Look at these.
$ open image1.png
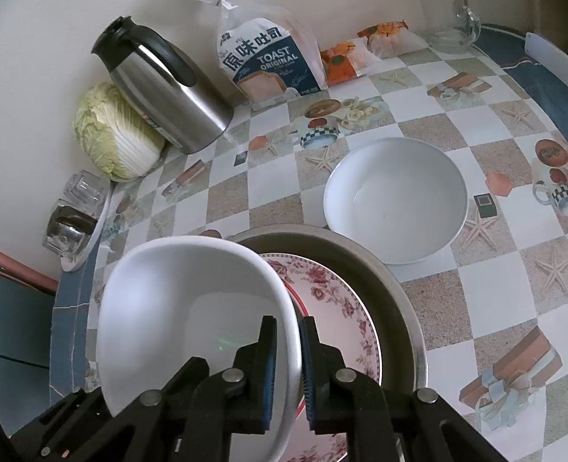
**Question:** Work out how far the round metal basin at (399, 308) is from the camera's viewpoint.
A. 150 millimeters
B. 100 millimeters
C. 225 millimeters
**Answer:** A. 150 millimeters

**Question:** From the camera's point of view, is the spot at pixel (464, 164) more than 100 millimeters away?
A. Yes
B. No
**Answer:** A. Yes

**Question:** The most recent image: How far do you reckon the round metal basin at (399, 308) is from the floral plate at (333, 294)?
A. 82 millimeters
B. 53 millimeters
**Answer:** B. 53 millimeters

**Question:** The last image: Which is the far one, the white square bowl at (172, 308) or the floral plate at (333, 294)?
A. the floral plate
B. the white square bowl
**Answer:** A. the floral plate

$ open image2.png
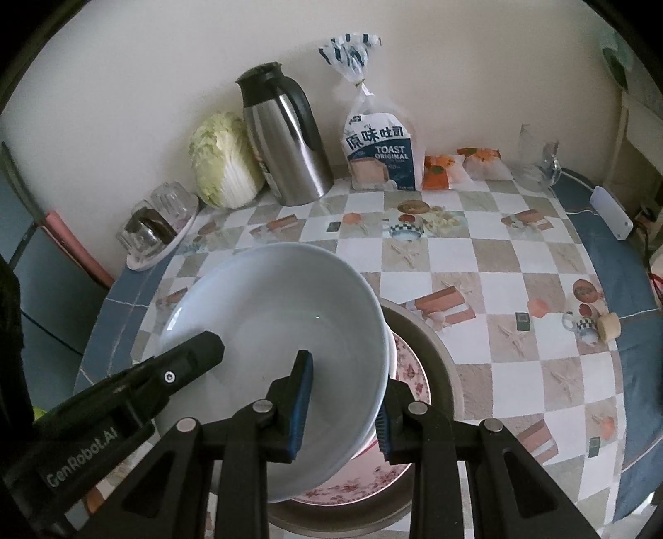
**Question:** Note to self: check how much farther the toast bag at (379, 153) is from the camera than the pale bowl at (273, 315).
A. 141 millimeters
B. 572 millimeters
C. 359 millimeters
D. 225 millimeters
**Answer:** D. 225 millimeters

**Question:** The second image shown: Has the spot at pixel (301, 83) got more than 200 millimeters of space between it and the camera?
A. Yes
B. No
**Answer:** A. Yes

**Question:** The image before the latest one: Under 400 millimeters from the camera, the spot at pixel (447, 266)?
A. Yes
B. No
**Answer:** A. Yes

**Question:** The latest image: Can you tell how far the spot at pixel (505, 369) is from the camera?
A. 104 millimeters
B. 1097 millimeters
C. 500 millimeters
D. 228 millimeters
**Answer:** D. 228 millimeters

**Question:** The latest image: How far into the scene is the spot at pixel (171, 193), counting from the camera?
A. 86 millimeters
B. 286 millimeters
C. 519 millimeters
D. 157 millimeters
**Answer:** C. 519 millimeters

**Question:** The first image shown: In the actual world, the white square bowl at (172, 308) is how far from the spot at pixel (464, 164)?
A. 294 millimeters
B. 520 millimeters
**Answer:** A. 294 millimeters

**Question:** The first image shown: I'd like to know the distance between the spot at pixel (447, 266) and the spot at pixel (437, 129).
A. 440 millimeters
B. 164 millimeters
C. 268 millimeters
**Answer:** B. 164 millimeters

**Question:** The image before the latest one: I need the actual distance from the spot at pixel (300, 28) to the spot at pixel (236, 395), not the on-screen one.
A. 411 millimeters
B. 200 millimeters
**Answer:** A. 411 millimeters

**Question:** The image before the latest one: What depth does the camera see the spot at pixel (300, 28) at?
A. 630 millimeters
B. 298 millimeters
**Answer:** B. 298 millimeters

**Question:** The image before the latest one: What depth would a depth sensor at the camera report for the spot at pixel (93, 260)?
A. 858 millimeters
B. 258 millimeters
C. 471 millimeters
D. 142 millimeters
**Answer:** C. 471 millimeters

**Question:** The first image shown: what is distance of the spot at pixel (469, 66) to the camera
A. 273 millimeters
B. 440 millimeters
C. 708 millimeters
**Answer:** A. 273 millimeters

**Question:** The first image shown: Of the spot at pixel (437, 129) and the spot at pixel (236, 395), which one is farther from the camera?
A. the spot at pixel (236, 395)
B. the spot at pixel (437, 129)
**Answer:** B. the spot at pixel (437, 129)

